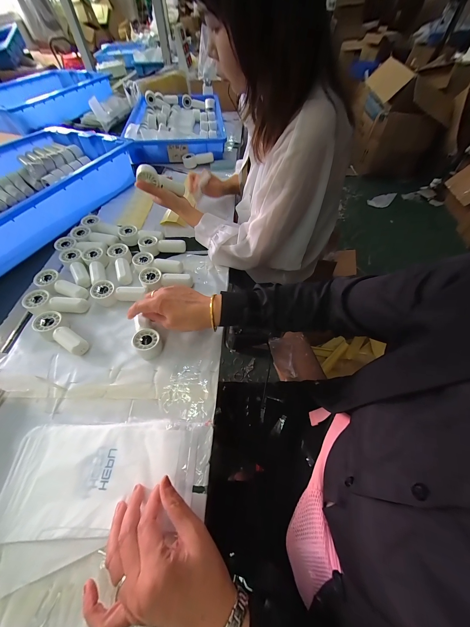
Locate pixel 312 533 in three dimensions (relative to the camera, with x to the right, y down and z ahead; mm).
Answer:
(103, 292, 297)

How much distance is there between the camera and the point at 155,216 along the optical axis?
0.645 metres

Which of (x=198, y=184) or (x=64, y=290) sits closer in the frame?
(x=64, y=290)

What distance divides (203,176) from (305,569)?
777mm

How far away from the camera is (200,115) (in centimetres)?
106.0

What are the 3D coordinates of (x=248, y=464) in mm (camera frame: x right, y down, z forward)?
(28, 318, 473)

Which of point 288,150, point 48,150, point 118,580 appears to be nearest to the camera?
point 118,580

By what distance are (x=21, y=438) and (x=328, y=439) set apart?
18.01 inches

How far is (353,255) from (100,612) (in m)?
1.461

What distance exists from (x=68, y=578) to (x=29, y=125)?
1.550 metres

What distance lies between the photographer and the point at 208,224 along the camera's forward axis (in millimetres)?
529

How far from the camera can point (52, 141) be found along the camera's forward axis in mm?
805

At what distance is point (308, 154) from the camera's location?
394mm

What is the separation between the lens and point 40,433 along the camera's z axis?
0.336m

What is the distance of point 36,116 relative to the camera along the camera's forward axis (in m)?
1.006

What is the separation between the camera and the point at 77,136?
77.6cm

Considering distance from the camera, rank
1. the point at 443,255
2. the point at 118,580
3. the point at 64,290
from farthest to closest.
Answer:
the point at 443,255 > the point at 64,290 > the point at 118,580

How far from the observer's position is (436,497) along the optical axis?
156 mm

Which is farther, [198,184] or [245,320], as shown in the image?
[198,184]

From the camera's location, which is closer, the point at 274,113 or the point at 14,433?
the point at 14,433

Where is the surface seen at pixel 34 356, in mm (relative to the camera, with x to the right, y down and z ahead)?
(-364, 79, 407)

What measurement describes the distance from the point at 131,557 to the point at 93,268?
0.491 meters

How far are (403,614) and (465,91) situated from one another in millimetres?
2763
